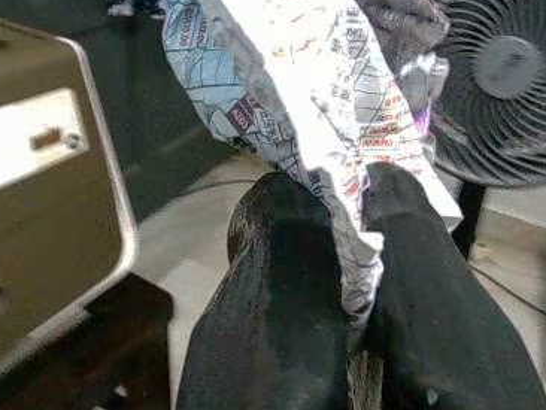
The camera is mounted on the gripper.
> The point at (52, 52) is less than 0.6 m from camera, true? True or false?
true
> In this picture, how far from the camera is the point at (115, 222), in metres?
0.503 m
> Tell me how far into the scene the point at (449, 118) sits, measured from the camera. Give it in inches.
25.0 in
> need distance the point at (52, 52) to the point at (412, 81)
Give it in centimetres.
38.1 cm
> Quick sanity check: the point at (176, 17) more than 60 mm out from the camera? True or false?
true
